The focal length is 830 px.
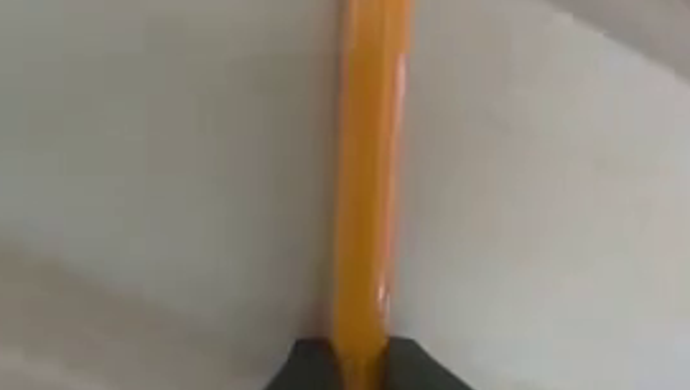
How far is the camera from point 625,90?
110mm

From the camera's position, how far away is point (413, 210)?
10.7 cm

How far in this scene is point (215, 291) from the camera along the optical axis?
10.4cm

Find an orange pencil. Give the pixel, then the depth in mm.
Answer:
(367,75), 98 mm

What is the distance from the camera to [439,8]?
100 mm

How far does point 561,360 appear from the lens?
0.400ft

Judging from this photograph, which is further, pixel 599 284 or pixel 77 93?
pixel 599 284

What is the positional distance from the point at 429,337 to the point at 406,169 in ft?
0.081

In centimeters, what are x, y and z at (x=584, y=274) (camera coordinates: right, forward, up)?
(3.3, 11.8, -1.1)

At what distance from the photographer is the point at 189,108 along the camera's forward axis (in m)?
0.095

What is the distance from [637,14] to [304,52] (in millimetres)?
42

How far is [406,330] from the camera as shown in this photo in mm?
113

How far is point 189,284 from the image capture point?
103 mm

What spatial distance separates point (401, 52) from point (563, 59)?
2.2cm

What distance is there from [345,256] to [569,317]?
0.037 meters

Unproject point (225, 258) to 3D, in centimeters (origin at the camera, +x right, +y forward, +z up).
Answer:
(-1.5, 10.3, -0.8)
